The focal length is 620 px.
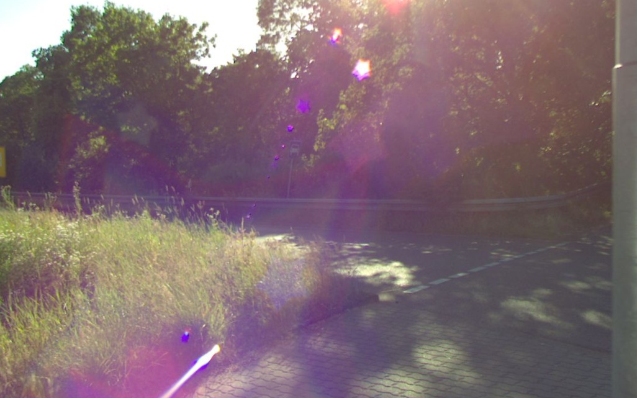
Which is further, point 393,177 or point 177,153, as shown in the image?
point 177,153

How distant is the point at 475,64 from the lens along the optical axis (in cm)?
1753

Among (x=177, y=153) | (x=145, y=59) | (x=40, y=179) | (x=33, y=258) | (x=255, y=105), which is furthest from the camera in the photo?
(x=255, y=105)

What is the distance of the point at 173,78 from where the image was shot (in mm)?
27965

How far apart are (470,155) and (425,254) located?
7821mm

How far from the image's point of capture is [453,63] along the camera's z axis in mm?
17358

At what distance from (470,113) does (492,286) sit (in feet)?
41.6

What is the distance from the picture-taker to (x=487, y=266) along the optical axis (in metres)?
9.81

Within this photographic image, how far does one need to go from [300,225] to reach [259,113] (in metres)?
36.4

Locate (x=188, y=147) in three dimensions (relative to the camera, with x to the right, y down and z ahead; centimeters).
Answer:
(-604, -232, 2828)

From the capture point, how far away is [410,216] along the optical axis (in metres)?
17.7

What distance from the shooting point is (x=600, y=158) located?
26050 millimetres

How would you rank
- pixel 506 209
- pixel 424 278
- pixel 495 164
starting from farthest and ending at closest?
pixel 495 164, pixel 506 209, pixel 424 278

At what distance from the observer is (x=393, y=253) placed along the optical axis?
11.4m

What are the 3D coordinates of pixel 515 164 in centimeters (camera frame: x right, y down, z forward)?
(555, -95, 1828)

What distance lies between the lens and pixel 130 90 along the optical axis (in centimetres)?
2897

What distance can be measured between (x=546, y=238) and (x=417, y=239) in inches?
111

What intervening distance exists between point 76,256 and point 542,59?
16569mm

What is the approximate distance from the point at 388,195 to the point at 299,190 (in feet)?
10.5

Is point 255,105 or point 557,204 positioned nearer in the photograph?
point 557,204

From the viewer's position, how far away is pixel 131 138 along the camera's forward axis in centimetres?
3004

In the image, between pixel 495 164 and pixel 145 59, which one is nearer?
pixel 495 164

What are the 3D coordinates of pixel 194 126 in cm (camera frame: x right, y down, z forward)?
(-565, -318, 2769)
